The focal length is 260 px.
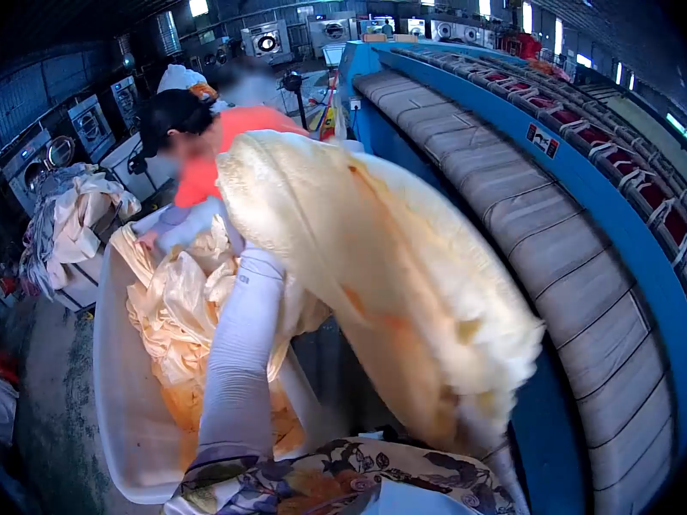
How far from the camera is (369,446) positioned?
260 millimetres

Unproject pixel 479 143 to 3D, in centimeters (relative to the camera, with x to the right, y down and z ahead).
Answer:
(54.7, -44.9, 87.5)

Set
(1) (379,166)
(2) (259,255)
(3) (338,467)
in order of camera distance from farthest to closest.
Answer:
1. (1) (379,166)
2. (2) (259,255)
3. (3) (338,467)

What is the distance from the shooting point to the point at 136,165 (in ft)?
1.870

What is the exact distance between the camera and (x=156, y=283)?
936 mm

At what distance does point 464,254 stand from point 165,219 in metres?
1.139

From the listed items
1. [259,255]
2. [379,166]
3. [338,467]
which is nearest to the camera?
[338,467]

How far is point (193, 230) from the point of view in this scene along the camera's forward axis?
1124mm

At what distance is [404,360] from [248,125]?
0.718 meters

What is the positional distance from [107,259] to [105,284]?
149mm

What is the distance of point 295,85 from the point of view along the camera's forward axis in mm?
1680

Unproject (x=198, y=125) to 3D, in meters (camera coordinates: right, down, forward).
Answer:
(-0.409, -0.377, 0.597)

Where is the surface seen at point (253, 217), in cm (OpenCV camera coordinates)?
(-9.6, -4.3, 26.9)

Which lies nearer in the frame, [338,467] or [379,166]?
[338,467]

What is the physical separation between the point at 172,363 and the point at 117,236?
2.268ft

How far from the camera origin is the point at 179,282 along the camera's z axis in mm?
917

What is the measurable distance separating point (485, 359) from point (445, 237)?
206 millimetres

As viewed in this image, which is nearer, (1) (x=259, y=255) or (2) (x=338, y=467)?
(2) (x=338, y=467)

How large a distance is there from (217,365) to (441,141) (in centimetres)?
106.2

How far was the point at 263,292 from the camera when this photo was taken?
31.4 cm

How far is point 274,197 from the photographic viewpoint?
0.258 meters

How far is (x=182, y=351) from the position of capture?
86.3cm
